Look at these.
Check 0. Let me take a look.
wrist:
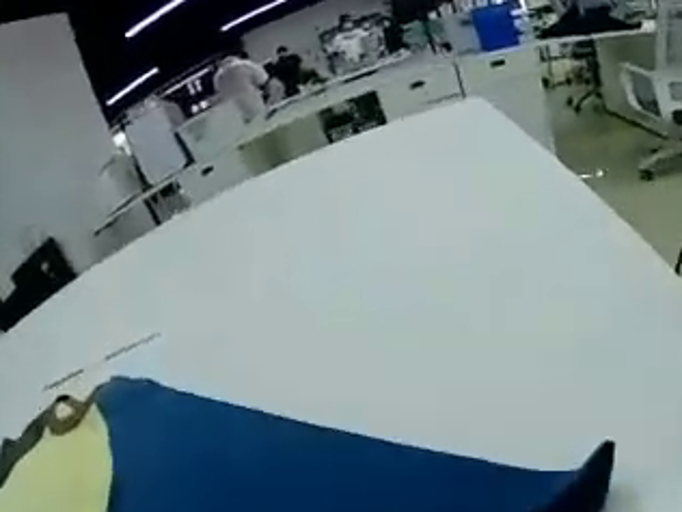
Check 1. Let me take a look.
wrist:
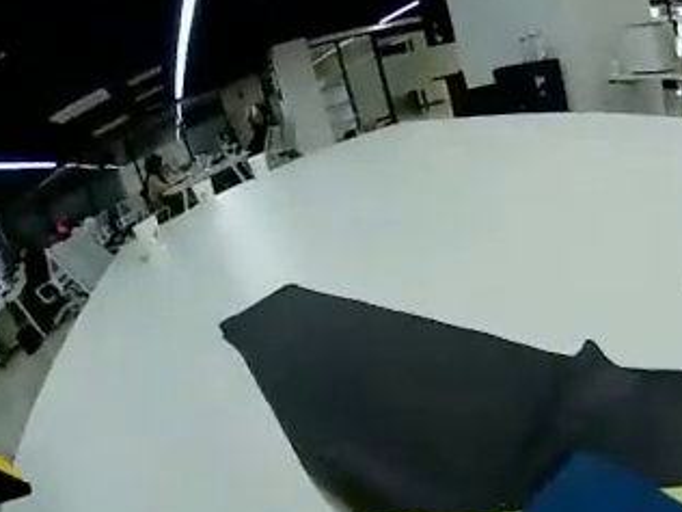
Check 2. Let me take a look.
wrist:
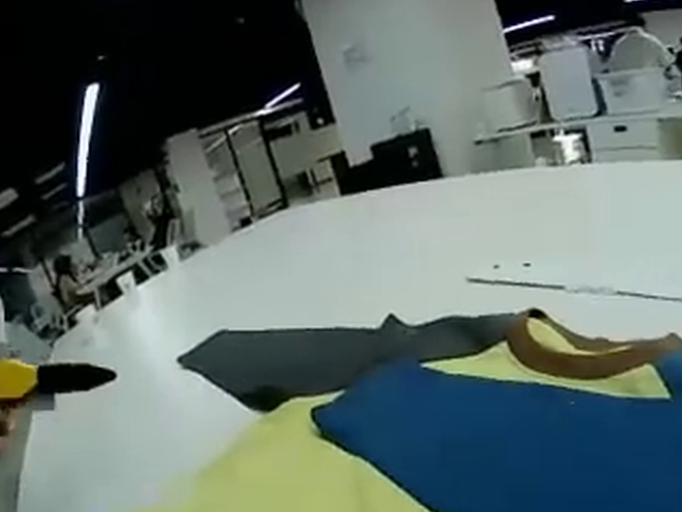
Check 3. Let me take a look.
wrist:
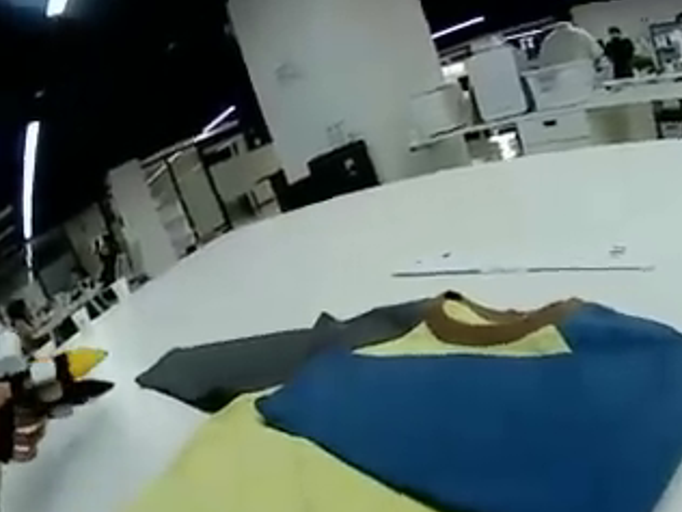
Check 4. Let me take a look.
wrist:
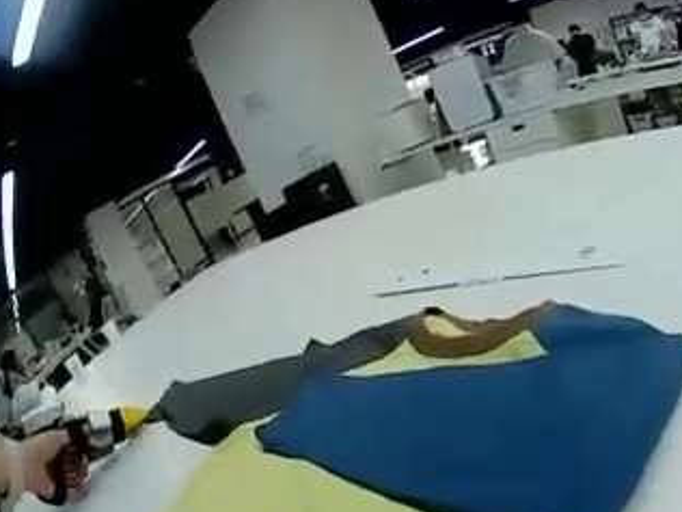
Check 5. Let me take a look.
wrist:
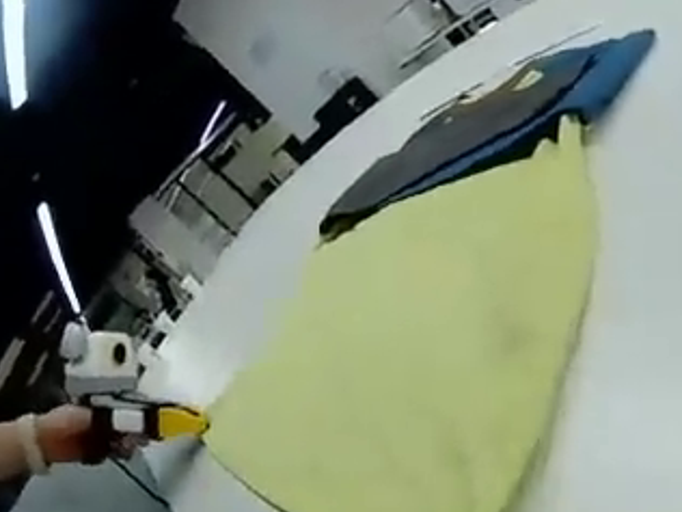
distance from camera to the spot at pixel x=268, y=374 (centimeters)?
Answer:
Approximately 33.1 cm.
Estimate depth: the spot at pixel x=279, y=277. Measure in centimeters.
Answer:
Approximately 55.8 cm.
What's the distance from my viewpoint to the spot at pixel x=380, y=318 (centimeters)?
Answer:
Approximately 24.3 cm.
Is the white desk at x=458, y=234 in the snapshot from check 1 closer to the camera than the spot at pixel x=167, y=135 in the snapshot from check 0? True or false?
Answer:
True.
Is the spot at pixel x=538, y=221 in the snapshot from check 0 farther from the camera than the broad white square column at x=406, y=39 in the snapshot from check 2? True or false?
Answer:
False.
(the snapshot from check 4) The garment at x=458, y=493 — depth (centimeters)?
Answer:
Approximately 19.2 cm.
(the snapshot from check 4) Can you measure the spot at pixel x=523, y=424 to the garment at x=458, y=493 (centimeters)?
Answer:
Approximately 5.4 cm.
